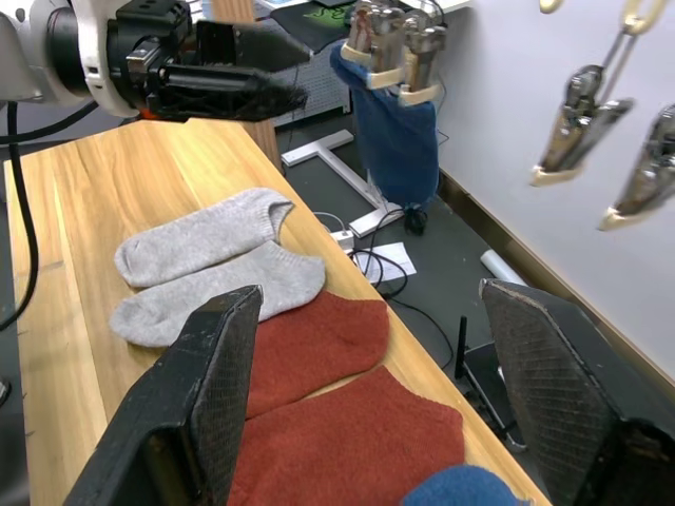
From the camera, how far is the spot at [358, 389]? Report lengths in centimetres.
Roughly 30.5 cm.
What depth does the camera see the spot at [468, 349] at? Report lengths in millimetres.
1039 mm or so.
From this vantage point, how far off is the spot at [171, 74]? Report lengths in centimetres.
It's roughly 20.7 cm from the lens.
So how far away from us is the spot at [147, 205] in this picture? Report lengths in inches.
Its depth is about 18.0 in.
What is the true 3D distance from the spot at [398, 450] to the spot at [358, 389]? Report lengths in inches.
roughly 2.0 in
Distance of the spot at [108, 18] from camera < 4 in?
No.
